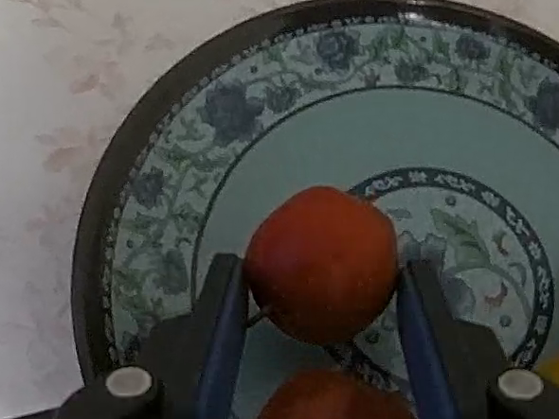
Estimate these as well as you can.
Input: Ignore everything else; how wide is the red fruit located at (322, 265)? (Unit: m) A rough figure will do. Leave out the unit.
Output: 0.03
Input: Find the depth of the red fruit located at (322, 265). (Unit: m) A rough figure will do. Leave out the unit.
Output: 0.11
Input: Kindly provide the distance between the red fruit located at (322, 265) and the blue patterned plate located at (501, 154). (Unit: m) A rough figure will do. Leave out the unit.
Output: 0.08
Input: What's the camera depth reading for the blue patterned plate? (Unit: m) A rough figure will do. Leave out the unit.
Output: 0.17
